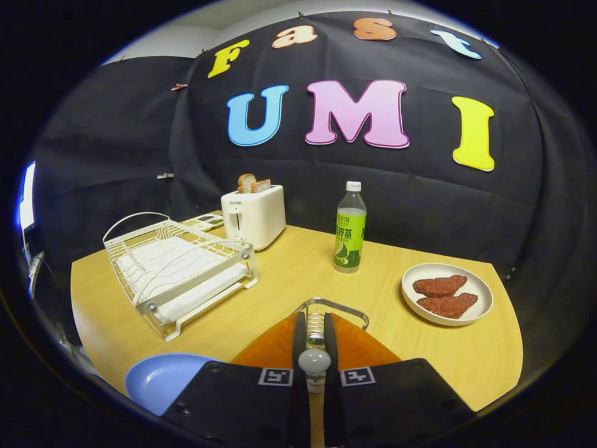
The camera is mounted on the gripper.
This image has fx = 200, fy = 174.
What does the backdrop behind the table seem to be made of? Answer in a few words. Black fabric
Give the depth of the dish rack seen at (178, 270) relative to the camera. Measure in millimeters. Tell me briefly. Looks like 405 millimetres.
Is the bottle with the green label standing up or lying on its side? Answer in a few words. Standing up
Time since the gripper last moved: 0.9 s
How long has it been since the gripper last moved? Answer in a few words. 0.9 s
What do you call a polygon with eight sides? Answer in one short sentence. A polygon with eight sides is called an octagon.
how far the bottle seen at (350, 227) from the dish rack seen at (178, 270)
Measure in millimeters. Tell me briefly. Approximately 402 millimetres.
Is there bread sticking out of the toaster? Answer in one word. Yes
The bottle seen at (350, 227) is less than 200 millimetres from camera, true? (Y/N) N
